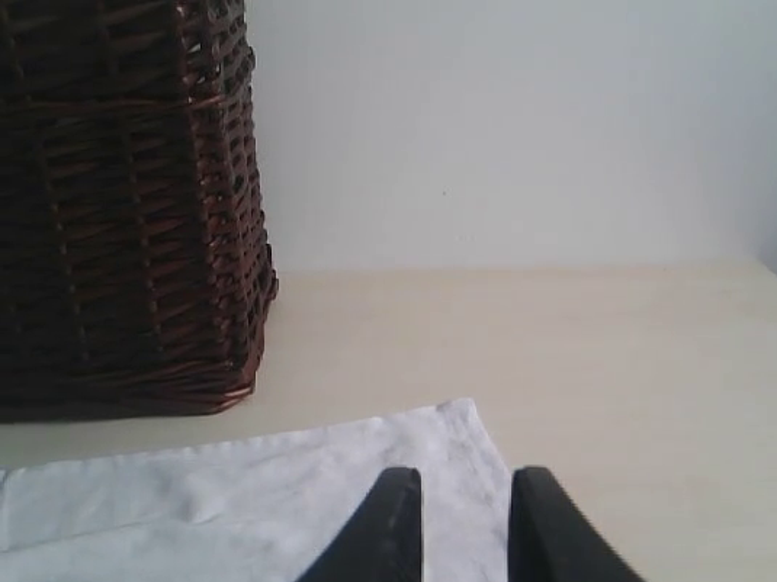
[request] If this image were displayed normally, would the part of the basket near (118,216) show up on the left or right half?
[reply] Left
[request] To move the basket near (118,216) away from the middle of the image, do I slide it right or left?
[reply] Left
